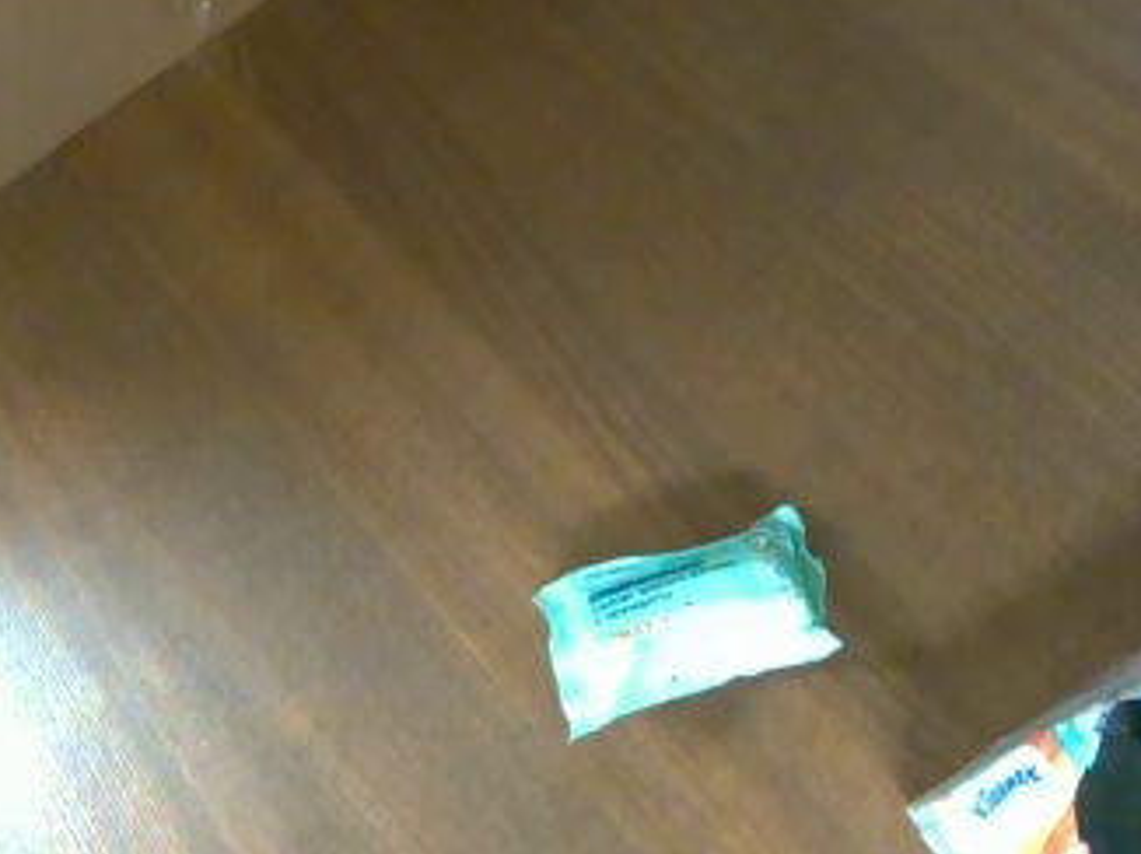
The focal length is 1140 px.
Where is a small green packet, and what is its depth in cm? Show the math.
Position in the image: (677, 624)
Edges: (555, 661), (824, 573)
Size in pixels = sqrt((824 - 555)**2 + (661 - 573)**2) = 283 px
True size ~ 11.6 cm
Depth = focal length * true size / size in pixels = 1140 * 11.6 / 283 = 46.7 cm
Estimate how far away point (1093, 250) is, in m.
0.541
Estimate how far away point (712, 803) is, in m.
0.462
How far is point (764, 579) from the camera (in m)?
0.448
